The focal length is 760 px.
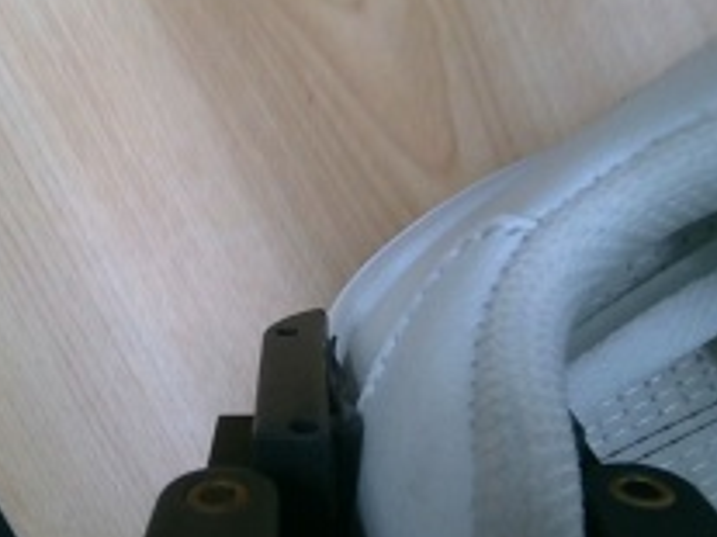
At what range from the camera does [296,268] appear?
0.504ft

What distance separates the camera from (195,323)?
0.154 meters

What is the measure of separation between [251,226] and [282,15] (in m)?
0.042

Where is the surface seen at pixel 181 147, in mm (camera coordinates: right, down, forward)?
(-36, -24, 153)

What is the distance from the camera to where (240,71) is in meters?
0.152

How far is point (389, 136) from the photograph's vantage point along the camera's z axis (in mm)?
152

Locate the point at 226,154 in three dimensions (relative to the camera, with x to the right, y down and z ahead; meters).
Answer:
(-0.027, -0.023, 0.153)

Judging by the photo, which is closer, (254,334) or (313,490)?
(313,490)

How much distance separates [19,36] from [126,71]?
23 millimetres

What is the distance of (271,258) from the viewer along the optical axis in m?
0.154

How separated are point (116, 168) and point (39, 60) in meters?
0.027

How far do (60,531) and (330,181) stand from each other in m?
0.095

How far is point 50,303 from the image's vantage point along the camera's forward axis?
155 mm

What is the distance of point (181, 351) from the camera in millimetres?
154

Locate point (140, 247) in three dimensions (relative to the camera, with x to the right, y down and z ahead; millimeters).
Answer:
(-45, -4, 154)

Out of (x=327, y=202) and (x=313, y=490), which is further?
(x=327, y=202)

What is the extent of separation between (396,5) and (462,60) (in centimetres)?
1.7

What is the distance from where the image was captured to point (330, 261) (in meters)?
0.153

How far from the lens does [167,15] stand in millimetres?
152

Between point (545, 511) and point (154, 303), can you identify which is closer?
point (545, 511)

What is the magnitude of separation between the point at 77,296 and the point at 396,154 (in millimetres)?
72
